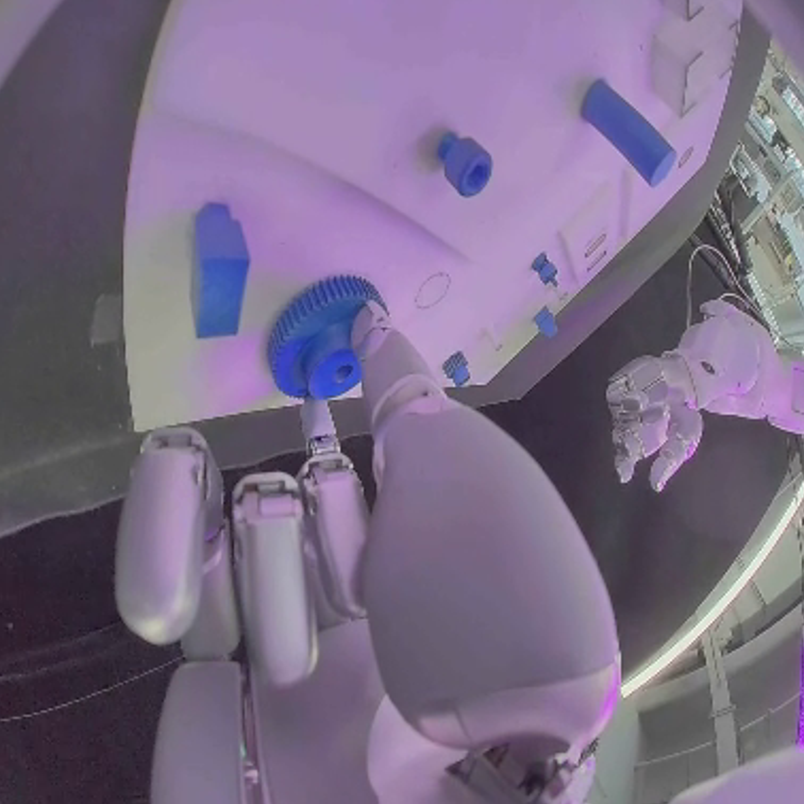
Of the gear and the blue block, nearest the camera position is the blue block.
